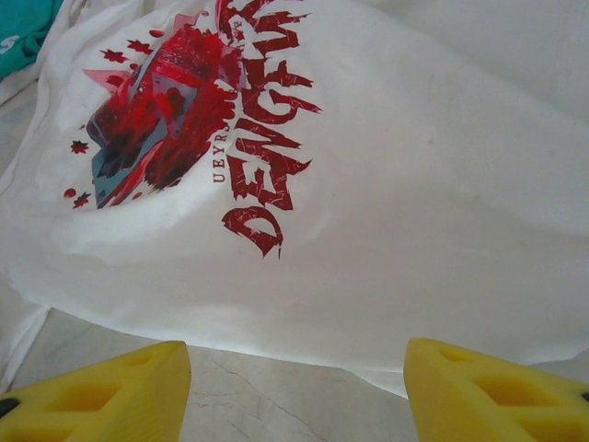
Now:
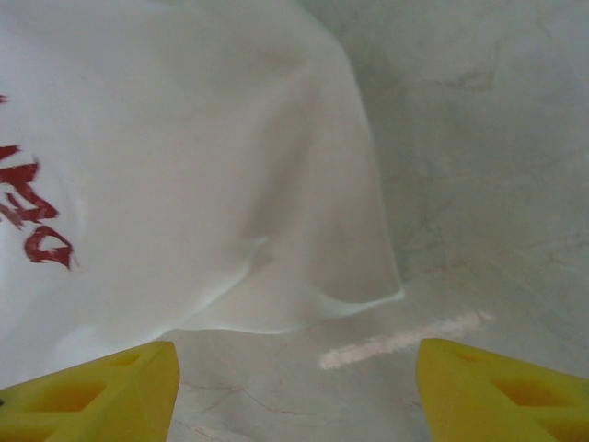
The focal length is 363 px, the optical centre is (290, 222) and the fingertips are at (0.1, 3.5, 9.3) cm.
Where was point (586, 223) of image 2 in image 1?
out of view
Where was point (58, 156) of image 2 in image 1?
[334, 172]
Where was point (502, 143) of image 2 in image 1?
out of view
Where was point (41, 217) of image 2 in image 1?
[270, 202]
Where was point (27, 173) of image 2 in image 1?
[292, 167]
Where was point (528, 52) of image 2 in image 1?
out of view
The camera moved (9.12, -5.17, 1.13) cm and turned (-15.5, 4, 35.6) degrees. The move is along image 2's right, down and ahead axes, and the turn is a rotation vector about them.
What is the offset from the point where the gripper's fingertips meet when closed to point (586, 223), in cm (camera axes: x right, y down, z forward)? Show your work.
Same point in image 1: out of view, so can't triangulate
Estimated depth ≈ 8.8 cm
Right of the camera = (x − centre x) × depth / focal length = (586 − 290) × 8.8 / 363 = 7.2 cm
Down from the camera = (y − centre y) × depth / focal length = (223 − 222) × 8.8 / 363 = 0.0 cm
From the fingertips = (right, down, depth) − fingertips = (7.2, 0.0, 8.8) − (0.1, 3.5, 9.3) = (7.1, -3.5, -0.5) cm
Would the fingertips close on that exact spot? no
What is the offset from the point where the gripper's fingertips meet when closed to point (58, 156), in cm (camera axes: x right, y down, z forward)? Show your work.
Same point in image 1: (334, 172)
Lens distortion: small
Corrected for the turn = (334, 172) rotated by (15.5, -4, -35.6) degrees = (241, 62)
Disparity in x = 241 − 58 = 183 px
Pixels from centre = 241 − 290 = -49 px
Depth = (focal length × move right − pixels from centre × move ahead) / disparity = (363 × 9.12 − (-49) × 1.13) / 183 = (3310.56 − (-55.37)) / 183 = 3365.93 / 183 = 18.4 cm
Right of the camera ≈ -11.9 cm
Down from the camera ≈ -3.4 cm
From the fingertips = (right, down, depth) − fingertips = (-11.9, -3.4, 18.4) − (0.1, 3.5, 9.3) = (-12.0, -6.9, 9.1) cm
Would the fingertips close on that exact spot? no
